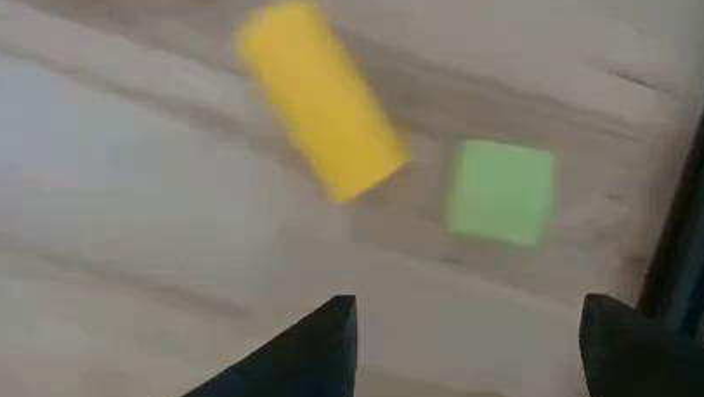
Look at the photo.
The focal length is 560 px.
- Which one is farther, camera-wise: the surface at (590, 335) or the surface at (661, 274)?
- the surface at (661, 274)
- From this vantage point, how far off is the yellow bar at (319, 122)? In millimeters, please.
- 176 millimeters
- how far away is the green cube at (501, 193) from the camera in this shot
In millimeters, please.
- 174 millimeters
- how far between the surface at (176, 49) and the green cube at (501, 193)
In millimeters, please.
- 120 millimeters
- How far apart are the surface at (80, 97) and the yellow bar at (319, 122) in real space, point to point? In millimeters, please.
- 87 millimeters
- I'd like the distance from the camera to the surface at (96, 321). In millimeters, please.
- 207 millimeters
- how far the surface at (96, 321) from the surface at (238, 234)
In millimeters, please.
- 59 millimeters
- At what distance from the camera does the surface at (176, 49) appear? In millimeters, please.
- 201 millimeters
